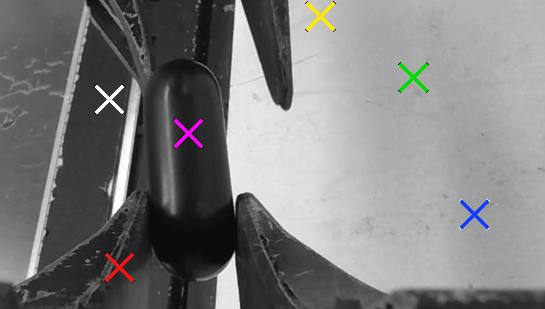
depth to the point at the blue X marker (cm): 35
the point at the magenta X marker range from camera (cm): 13
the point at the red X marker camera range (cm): 9
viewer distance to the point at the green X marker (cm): 40
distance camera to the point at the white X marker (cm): 43
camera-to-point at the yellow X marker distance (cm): 43
